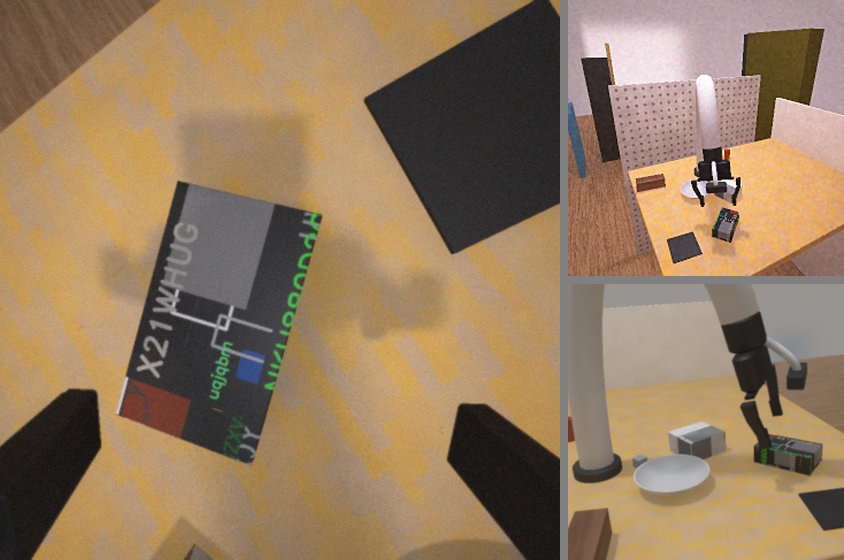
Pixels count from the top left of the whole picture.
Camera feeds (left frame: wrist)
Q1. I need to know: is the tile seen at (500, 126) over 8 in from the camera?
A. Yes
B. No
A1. B

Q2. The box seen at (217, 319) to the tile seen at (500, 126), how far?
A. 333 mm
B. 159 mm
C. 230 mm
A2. B

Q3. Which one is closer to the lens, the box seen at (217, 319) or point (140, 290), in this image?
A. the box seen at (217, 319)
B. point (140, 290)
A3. A

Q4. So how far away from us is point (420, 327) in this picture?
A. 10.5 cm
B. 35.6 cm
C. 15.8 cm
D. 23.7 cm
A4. C

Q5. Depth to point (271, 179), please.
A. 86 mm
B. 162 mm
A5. B

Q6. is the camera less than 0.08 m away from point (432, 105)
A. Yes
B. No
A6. B

